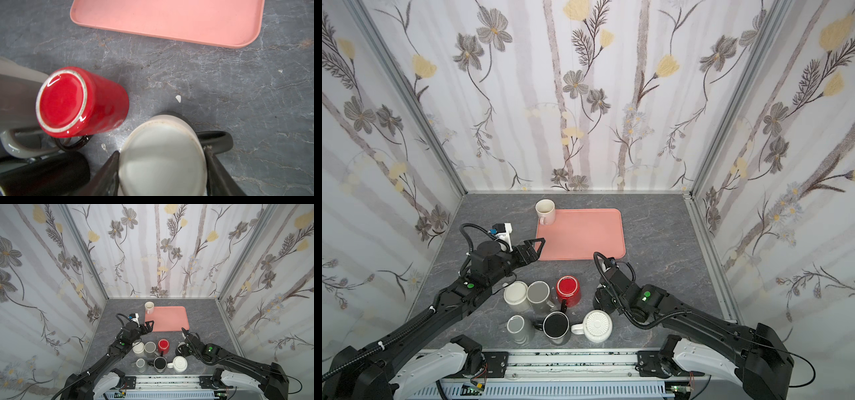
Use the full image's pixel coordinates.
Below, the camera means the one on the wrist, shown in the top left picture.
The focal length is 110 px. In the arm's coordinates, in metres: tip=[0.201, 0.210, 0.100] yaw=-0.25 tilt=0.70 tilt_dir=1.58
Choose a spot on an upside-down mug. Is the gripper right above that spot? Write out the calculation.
Upside-down mug: at (163, 161)
Spot straight below the gripper: (160, 157)
Error right in the picture ≈ 0.006 m
Error up in the picture ≈ 0.002 m
Picture right, in the arm's axes = (cos(yaw), sin(yaw)) = (cos(-0.25), sin(-0.25)) = (0.969, -0.247)
Picture up, in the arm's axes = (-sin(yaw), cos(yaw)) = (0.247, 0.969)
Move = error right × picture right + error up × picture up = 0.006 × (0.969, -0.247) + 0.002 × (0.247, 0.969) = (0.006, 0.000) m
New position = tip + move = (0.201, 0.210) + (0.006, 0.000) = (0.207, 0.210) m
Length of the move = √(0.006² + 0.000²) = 0.006 m
Lined up (within 0.02 m)? 0.006 < 0.02, so yes
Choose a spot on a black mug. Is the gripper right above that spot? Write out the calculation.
Black mug: at (42, 173)
Spot straight below the gripper: (160, 157)
Error right in the picture ≈ -0.165 m
Error up in the picture ≈ -0.035 m
Picture right, in the arm's axes = (cos(yaw), sin(yaw)) = (cos(-0.25), sin(-0.25)) = (0.969, -0.247)
Picture up, in the arm's axes = (-sin(yaw), cos(yaw)) = (0.247, 0.969)
Move = error right × picture right + error up × picture up = -0.165 × (0.969, -0.247) + (-0.035) × (0.247, 0.969) = (-0.169, 0.007) m
New position = tip + move = (0.201, 0.210) + (-0.169, 0.007) = (0.032, 0.217) m
Length of the move = √((-0.169)² + 0.007²) = 0.169 m
Lined up (within 0.02 m)? 0.169 ≥ 0.02, so no
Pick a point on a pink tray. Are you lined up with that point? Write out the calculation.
Pink tray: at (169, 17)
Spot straight below the gripper: (160, 157)
Error right in the picture ≈ 0.001 m
Error up in the picture ≈ 0.214 m
Picture right, in the arm's axes = (cos(yaw), sin(yaw)) = (cos(-0.25), sin(-0.25)) = (0.969, -0.247)
Picture up, in the arm's axes = (-sin(yaw), cos(yaw)) = (0.247, 0.969)
Move = error right × picture right + error up × picture up = 0.001 × (0.969, -0.247) + 0.214 × (0.247, 0.969) = (0.054, 0.207) m
New position = tip + move = (0.201, 0.210) + (0.054, 0.207) = (0.255, 0.417) m
Length of the move = √(0.054² + 0.207²) = 0.214 m
Lined up (within 0.02 m)? 0.214 ≥ 0.02, so no
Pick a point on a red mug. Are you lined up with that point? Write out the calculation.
Red mug: at (81, 101)
Spot straight below the gripper: (160, 157)
Error right in the picture ≈ -0.092 m
Error up in the picture ≈ 0.048 m
Picture right, in the arm's axes = (cos(yaw), sin(yaw)) = (cos(-0.25), sin(-0.25)) = (0.969, -0.247)
Picture up, in the arm's axes = (-sin(yaw), cos(yaw)) = (0.247, 0.969)
Move = error right × picture right + error up × picture up = -0.092 × (0.969, -0.247) + 0.048 × (0.247, 0.969) = (-0.077, 0.069) m
New position = tip + move = (0.201, 0.210) + (-0.077, 0.069) = (0.124, 0.279) m
Length of the move = √((-0.077)² + 0.069²) = 0.103 m
Lined up (within 0.02 m)? 0.103 ≥ 0.02, so no
